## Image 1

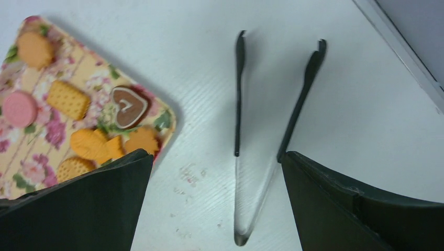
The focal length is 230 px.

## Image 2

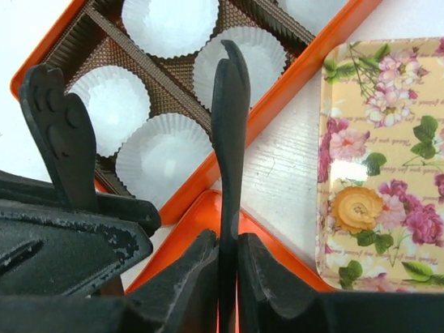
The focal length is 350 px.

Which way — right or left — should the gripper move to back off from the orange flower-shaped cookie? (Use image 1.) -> Right
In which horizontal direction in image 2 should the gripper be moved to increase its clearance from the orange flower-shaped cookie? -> Left
